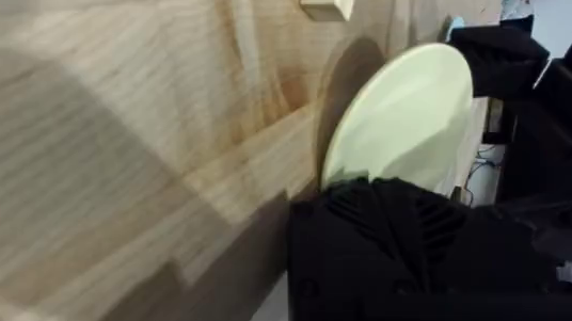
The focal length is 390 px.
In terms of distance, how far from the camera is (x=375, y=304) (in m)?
0.108

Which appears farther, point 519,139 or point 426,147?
point 519,139

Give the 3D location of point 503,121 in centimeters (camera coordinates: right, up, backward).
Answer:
(72.4, 13.2, -130.8)

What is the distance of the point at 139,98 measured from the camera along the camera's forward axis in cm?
9.1

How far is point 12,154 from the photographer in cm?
7.0

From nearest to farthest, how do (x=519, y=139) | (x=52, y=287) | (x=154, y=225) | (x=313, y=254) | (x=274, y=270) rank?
(x=52, y=287) → (x=154, y=225) → (x=313, y=254) → (x=274, y=270) → (x=519, y=139)

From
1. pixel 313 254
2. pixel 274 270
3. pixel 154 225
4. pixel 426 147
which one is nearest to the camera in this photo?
pixel 154 225

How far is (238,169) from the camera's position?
13.0 centimetres

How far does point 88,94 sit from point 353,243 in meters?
0.101

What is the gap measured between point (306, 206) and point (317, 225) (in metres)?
0.017

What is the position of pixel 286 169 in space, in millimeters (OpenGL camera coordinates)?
(0, -3, -158)

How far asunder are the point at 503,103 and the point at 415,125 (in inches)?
50.98

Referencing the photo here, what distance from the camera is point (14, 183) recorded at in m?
0.071

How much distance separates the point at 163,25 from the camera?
94mm

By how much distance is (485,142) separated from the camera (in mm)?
1356

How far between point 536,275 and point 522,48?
0.598ft

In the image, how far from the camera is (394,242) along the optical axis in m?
0.149

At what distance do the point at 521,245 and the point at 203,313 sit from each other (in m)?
0.117

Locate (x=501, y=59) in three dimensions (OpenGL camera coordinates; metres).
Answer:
(0.140, 0.066, -0.255)

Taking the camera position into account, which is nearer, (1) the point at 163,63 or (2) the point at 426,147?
(1) the point at 163,63

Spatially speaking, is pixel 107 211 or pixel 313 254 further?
pixel 313 254

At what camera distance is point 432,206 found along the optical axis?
0.166 metres

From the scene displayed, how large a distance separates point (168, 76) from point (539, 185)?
254.5cm
